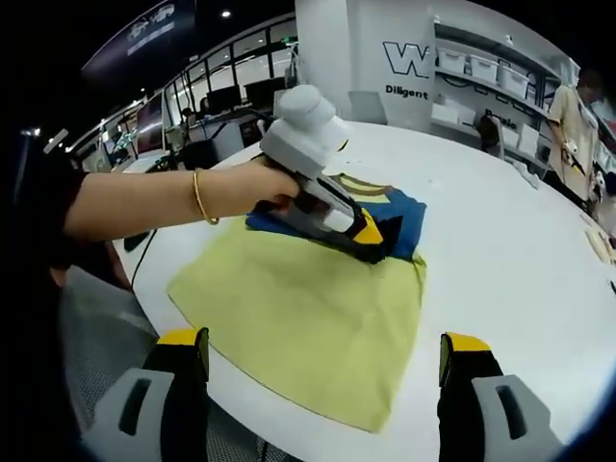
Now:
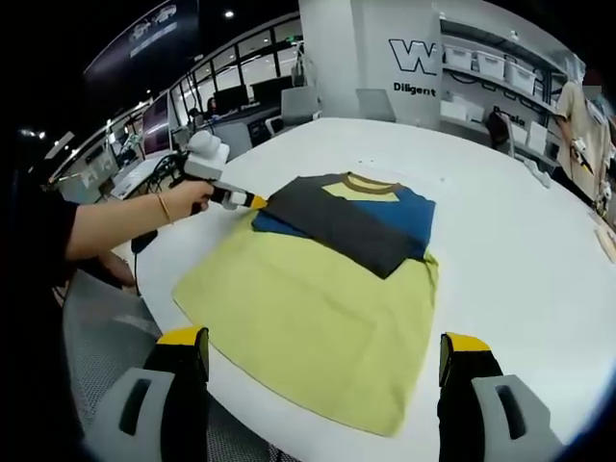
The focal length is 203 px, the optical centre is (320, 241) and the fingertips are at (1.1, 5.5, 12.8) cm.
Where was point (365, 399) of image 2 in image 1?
[352, 395]
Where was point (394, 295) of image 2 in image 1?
[383, 294]
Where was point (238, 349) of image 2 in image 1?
[230, 343]
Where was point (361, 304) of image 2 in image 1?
[351, 303]
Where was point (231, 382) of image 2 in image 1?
[223, 377]
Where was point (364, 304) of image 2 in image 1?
[353, 303]
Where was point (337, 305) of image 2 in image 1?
[327, 304]
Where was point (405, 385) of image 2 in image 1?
[392, 382]
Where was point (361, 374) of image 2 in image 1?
[349, 372]
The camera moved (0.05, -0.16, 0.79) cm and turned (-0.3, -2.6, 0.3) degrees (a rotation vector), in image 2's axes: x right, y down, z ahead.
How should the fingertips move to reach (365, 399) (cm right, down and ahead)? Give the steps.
Match in image 1: (352, 395)
Lens distortion: too large to triangulate
Estimated depth ~ 15.8 cm
Right of the camera ~ 4.6 cm
Down from the camera ~ 16.2 cm
From the fingertips = (right, down, depth) - fingertips = (4.6, 16.2, 15.8) - (1.1, 5.5, 12.8) = (3.5, 10.7, 3.0) cm
Between the fingers? no
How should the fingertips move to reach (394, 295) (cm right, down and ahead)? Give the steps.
Match in image 1: (383, 294)
Lens distortion: small
Without the rotation = (383, 294) rotated by (0.3, 2.6, -0.3) degrees = (393, 293)
Disparity in y = 293 - 295 = -2 px, too small to triangulate
Estimated depth ~ 24.2 cm
Right of the camera ~ 9.5 cm
Down from the camera ~ 6.9 cm
From the fingertips = (right, down, depth) - fingertips = (9.5, 6.9, 24.2) - (1.1, 5.5, 12.8) = (8.4, 1.4, 11.4) cm
Between the fingers? no
